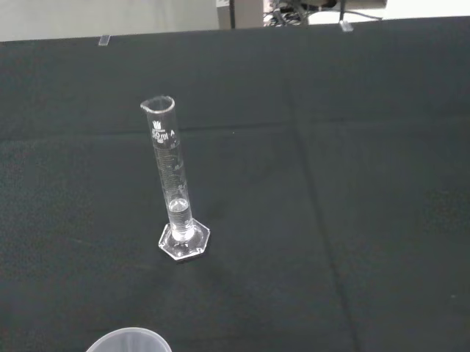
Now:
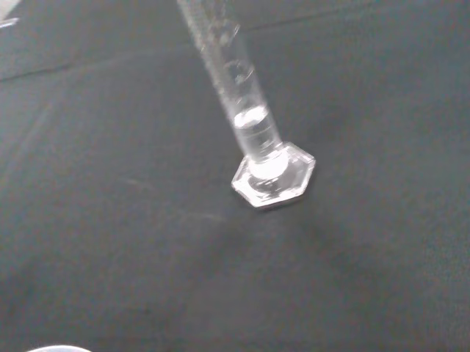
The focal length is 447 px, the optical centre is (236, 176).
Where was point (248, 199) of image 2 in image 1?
[170, 255]
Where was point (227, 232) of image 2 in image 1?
[156, 276]
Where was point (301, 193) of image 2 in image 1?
[203, 251]
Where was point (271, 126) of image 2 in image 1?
[189, 211]
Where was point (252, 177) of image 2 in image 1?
[172, 240]
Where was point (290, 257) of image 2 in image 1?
[199, 291]
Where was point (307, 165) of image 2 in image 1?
[205, 234]
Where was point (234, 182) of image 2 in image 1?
[160, 243]
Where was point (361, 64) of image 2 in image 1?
[235, 168]
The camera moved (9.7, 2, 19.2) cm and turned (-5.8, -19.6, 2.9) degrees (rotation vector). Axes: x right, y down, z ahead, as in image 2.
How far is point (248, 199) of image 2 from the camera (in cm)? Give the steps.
Same point in image 1: (170, 255)
Lens distortion: small
With the camera's turn undone = (170, 255) rotated by (5.8, 19.6, -2.9) degrees = (327, 208)
Shift in x = 327 - 248 = 79 px
Pixels from centre = 327 - 236 = 91 px
Depth = (focal length · move right - pixels from centre · move ahead) / shift = (447 · 9.7 - 91 · 19.2) / 79 = (4335.9 - 1747.2) / 79 = 2588.7 / 79 = 32.8 cm
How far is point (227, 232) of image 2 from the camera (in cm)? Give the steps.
Same point in image 1: (156, 276)
Lens distortion: small
With the camera's turn undone = (156, 276) rotated by (5.8, 19.6, -2.9) degrees = (315, 229)
Shift in x = 315 - 227 = 88 px
Pixels from centre = 315 - 236 = 79 px
Depth = (focal length · move right - pixels from centre · move ahead) / shift = (447 · 9.7 - 79 · 19.2) / 88 = (4335.9 - 1516.8) / 88 = 2819.1 / 88 = 32.0 cm
